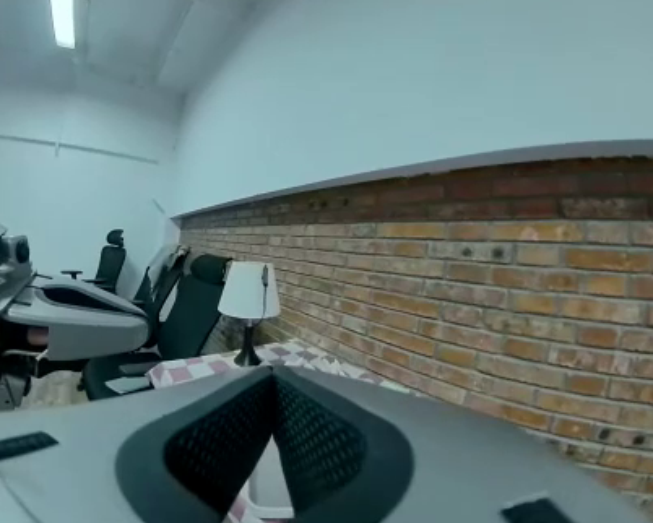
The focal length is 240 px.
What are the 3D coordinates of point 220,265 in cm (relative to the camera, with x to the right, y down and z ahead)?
(-55.7, 2.8, 120.7)

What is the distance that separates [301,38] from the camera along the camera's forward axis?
879 millimetres

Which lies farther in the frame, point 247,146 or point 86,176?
point 86,176

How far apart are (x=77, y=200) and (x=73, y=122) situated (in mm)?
853

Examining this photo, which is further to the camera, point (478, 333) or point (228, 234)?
point (228, 234)

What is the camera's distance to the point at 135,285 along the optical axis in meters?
2.137

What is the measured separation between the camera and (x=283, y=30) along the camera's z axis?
3.192 feet

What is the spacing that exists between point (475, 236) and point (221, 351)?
5.292 ft

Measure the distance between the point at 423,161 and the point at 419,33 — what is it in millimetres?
408

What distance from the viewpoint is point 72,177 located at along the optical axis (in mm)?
1538

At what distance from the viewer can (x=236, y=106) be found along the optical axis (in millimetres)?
1291

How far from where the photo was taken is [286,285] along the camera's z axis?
1145 millimetres

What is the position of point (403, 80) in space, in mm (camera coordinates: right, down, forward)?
(241, -508, 597)

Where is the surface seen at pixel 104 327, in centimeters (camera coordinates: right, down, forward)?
(-13.2, 4.4, 11.1)

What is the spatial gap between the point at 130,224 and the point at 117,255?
490 millimetres

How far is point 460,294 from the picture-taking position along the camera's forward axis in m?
0.655

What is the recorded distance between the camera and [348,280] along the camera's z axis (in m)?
0.913

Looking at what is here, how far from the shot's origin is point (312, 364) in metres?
0.855

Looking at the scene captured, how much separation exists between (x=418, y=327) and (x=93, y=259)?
2.815 metres

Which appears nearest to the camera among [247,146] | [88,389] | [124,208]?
[88,389]

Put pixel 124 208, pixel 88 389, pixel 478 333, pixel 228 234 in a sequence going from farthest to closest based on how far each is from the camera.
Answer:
pixel 124 208 > pixel 228 234 > pixel 88 389 > pixel 478 333

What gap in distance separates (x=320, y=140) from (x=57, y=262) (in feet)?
8.842

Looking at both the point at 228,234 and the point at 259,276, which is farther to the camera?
the point at 228,234
